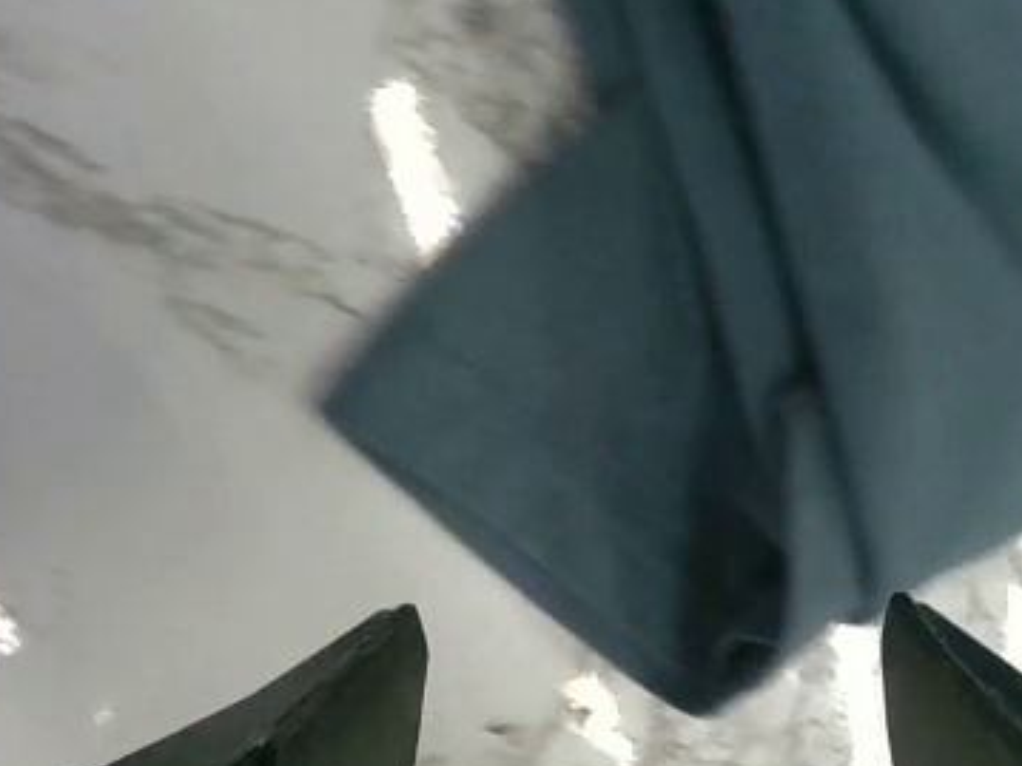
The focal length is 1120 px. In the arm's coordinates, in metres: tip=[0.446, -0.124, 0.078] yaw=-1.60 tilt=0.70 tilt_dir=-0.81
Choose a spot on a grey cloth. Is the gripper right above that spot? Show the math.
Grey cloth: pixel (1020, 118)
Where the gripper would land: (469, 479)
Offset right in the image ≈ 0.078 m
Offset up in the image ≈ 0.061 m
Image right, in the arm's axes = (cos(yaw), sin(yaw)) = (cos(-1.60), sin(-1.60)) = (-0.029, -1.000)
Image up, in the arm's axes = (-sin(yaw), cos(yaw)) = (1.000, -0.029)
Move = offset right * image right + offset up * image up = 0.078 * (-0.029, -1.000) + 0.061 * (1.000, -0.029) = (0.059, -0.080) m
Target = tip + move = (0.446, -0.124) + (0.059, -0.080) = (0.505, -0.204) m
Length of the move = sqrt(0.059^2 + (-0.080)^2) = 0.099 m
Lined up (within 0.02 m)? 0.099 >= 0.02, so no
